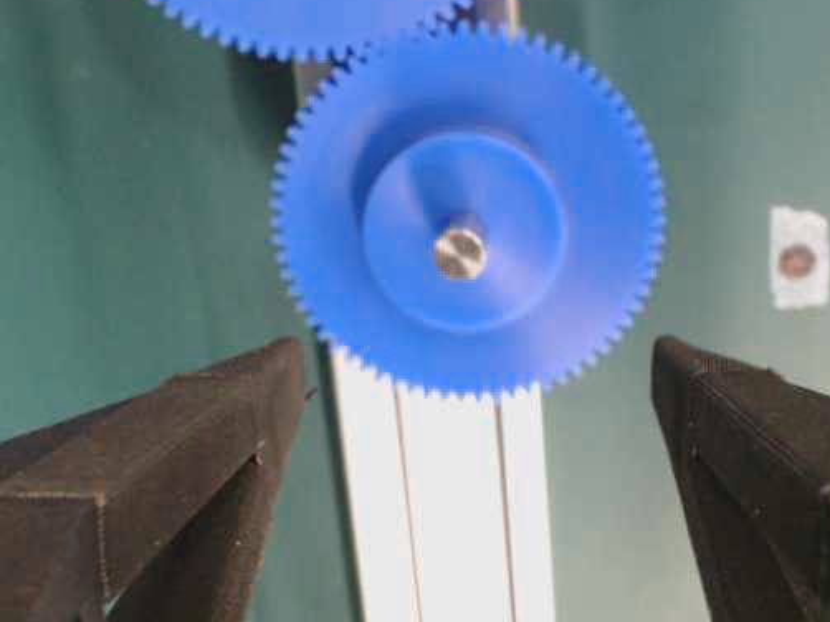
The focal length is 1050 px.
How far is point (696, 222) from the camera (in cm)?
32.2
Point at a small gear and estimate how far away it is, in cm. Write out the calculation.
Pixel: (468, 204)
Edges: (277, 186), (662, 236)
Size in the image = sqrt((662 - 277)^2 + (236 - 186)^2) = 388 px
Real size ≈ 9.9 cm
Distance from the camera = focal length * real size / size in the image = 1050 * 9.9 / 388 = 26.8 cm
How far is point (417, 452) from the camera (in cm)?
32.7
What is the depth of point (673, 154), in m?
0.316
